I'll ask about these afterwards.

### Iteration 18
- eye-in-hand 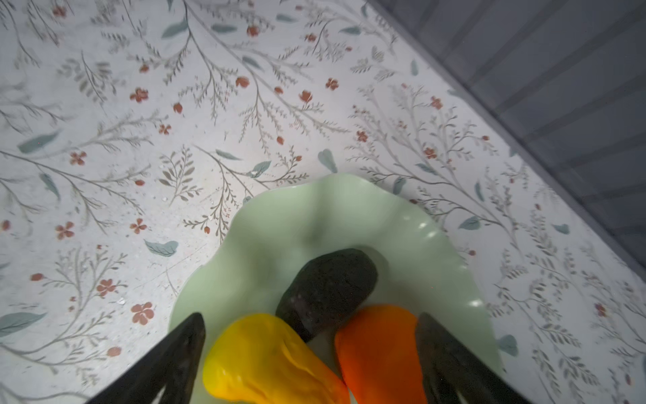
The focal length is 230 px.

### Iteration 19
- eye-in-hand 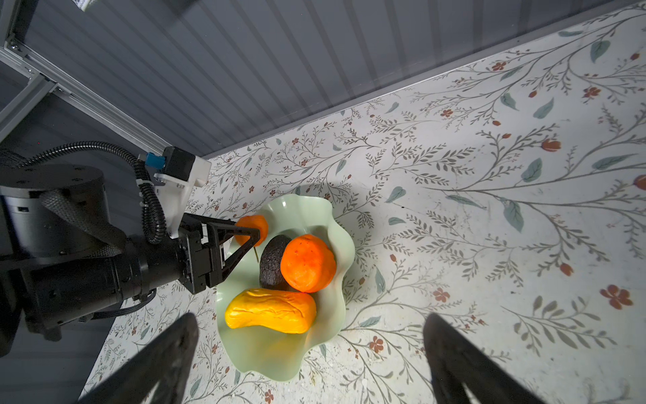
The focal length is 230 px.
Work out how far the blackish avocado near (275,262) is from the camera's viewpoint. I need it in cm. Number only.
33.4
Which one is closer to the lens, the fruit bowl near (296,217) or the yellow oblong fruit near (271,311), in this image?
yellow oblong fruit
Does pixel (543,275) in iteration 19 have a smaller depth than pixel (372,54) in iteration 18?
yes
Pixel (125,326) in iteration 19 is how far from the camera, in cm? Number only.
55.7
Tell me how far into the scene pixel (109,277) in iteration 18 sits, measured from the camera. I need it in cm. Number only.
18.8
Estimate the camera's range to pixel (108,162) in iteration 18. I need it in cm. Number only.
21.2
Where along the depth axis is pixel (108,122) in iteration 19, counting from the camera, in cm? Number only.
66.9
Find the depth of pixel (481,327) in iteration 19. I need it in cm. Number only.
22.0
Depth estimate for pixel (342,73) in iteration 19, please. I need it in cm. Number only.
46.1
